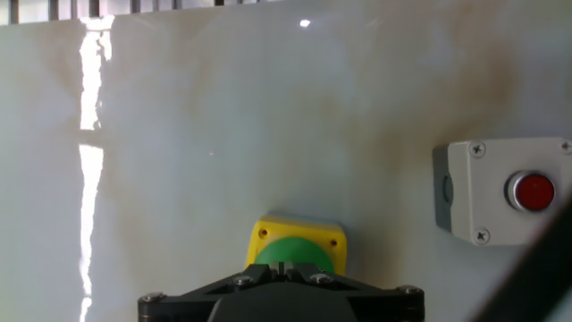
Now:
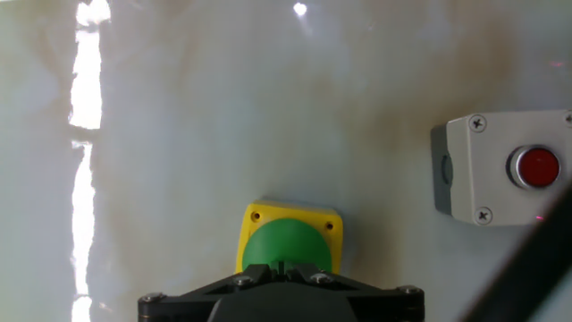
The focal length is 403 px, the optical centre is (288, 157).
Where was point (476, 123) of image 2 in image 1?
[476, 149]
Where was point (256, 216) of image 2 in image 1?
[264, 232]
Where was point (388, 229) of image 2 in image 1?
[390, 244]
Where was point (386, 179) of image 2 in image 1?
[388, 196]
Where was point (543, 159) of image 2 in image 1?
[540, 185]
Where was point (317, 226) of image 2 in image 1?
[322, 244]
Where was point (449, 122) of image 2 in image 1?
[450, 146]
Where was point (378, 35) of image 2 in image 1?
[382, 57]
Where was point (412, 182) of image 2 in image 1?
[413, 200]
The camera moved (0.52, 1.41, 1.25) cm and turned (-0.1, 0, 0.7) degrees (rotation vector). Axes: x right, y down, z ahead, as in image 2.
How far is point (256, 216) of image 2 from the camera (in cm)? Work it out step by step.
Same point in image 1: (264, 232)
Lens distortion: small
Corrected for the turn = (264, 232) rotated by (0.1, 0, -0.7) degrees = (265, 232)
Disparity in y = 232 - 216 = 16 px
Pixels from centre = 232 - 157 = 75 px
Depth = (focal length * move down - pixels from centre * move ahead) / disparity = (403 * 1.41 - 75 * 1.25) / 16 = (568.23 - 93.75) / 16 = 474.48 / 16 = 29.7 cm
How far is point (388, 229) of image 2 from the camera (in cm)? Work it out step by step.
Same point in image 1: (390, 244)
Lens distortion: small
Corrected for the turn = (390, 244) rotated by (0.1, 0, -0.7) degrees = (391, 242)
Disparity in y = 242 - 229 = 13 px
Pixels from centre = 242 - 157 = 85 px
Depth = (focal length * move down - pixels from centre * move ahead) / disparity = (403 * 1.41 - 85 * 1.25) / 13 = (568.23 - 106.25) / 13 = 461.98 / 13 = 35.5 cm
